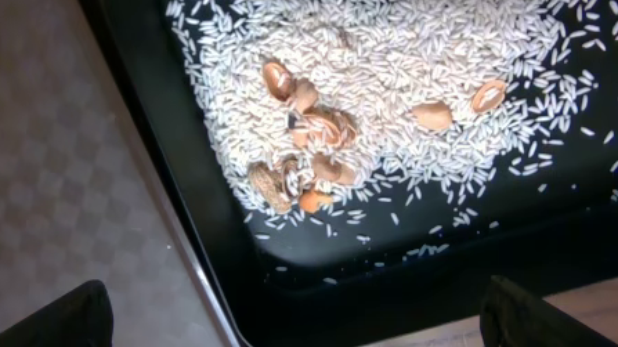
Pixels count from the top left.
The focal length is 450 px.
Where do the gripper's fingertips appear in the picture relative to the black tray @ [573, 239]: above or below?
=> below
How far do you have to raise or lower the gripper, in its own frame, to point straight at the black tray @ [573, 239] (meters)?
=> down by 0.052
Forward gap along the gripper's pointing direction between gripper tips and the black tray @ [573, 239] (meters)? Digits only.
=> 0.102
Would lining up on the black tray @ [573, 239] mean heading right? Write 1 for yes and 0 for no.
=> 1
